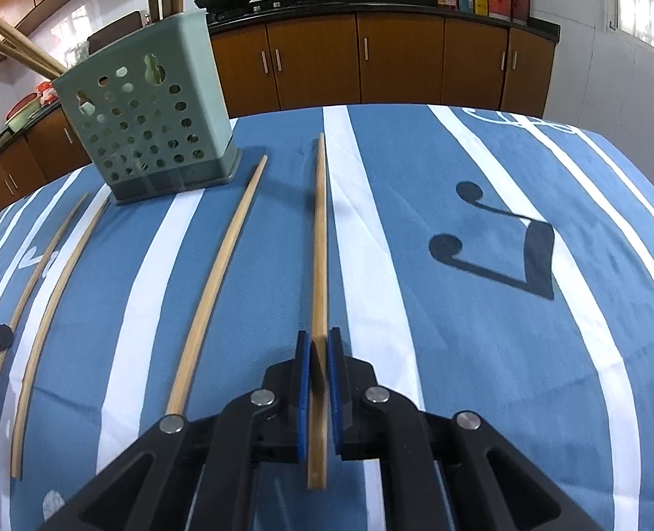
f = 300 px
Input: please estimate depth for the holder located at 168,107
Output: about 17 centimetres
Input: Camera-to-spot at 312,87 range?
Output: about 116 centimetres
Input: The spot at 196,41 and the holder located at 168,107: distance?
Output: about 5 centimetres
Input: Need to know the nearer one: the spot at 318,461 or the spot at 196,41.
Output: the spot at 318,461
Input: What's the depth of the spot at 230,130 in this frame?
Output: about 23 centimetres
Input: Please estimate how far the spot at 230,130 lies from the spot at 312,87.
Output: about 115 centimetres
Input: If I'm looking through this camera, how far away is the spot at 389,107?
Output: about 31 centimetres
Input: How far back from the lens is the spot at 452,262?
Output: about 16 centimetres
